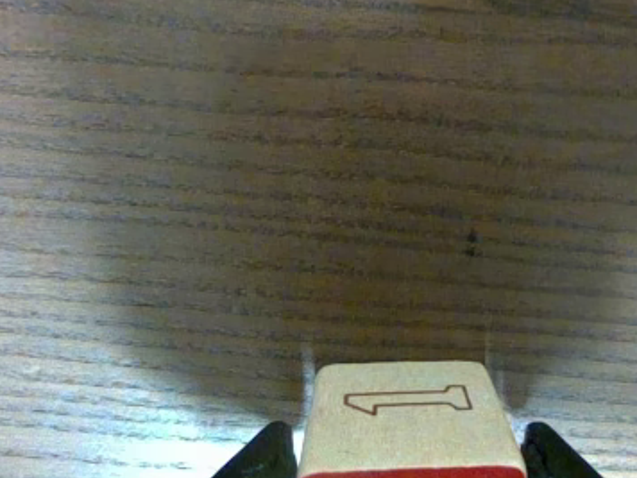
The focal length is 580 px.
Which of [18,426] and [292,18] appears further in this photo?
[18,426]

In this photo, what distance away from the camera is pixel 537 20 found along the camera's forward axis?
8.4 centimetres

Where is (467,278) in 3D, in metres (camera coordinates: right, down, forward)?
(0.025, 0.007, 0.095)

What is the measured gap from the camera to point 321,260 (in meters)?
0.10

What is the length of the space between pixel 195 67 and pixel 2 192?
36 millimetres

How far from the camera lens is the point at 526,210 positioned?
0.09 meters

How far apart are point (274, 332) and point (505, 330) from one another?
0.04 meters

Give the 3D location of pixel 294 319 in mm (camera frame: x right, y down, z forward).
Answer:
(-4, 14, 99)

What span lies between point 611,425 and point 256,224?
73 mm

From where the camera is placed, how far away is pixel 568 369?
0.319 ft

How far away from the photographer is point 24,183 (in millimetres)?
97

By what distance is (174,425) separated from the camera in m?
0.10

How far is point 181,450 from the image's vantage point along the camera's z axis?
0.350ft

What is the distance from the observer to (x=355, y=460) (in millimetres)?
72

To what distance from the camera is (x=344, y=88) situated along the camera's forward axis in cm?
8.9

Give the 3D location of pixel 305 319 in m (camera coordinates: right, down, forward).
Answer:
(-0.002, 0.014, 0.099)

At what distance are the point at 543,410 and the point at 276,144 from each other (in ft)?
0.21
